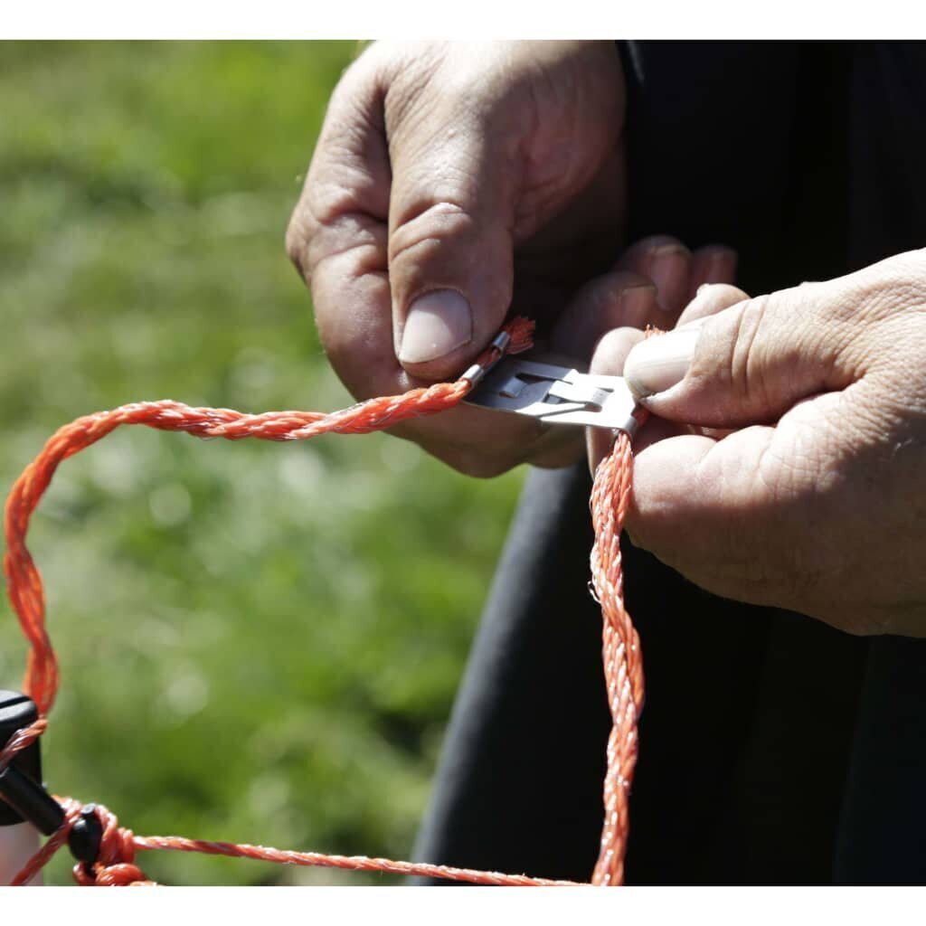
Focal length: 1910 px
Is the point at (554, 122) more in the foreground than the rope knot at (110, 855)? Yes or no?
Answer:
No.
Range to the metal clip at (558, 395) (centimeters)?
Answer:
Around 41.2 cm.
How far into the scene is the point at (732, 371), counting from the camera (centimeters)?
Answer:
Around 38.1 cm.
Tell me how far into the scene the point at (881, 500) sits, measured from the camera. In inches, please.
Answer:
Around 14.0 in.
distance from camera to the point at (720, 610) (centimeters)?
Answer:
Around 48.4 cm.
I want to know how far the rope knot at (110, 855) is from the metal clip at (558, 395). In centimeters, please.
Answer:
Around 13.4 cm.
